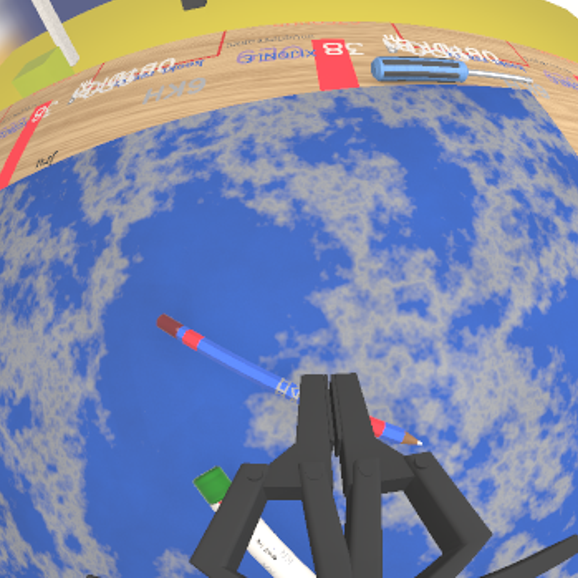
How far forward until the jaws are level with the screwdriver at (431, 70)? The approach-axis offset between the TCP and the screwdriver at (431, 70) is 15.6cm.
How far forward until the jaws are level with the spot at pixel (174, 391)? The approach-axis offset between the TCP and the spot at pixel (174, 391) is 1.2cm.
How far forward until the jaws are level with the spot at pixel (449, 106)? The approach-axis offset between the TCP and the spot at pixel (449, 106) is 14.4cm.
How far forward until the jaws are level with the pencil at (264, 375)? The approach-axis offset between the TCP and the pencil at (264, 375) is 1.4cm.
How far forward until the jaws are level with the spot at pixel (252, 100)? The approach-axis offset between the TCP and the spot at pixel (252, 100) is 15.6cm.
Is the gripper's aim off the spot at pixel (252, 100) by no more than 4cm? no
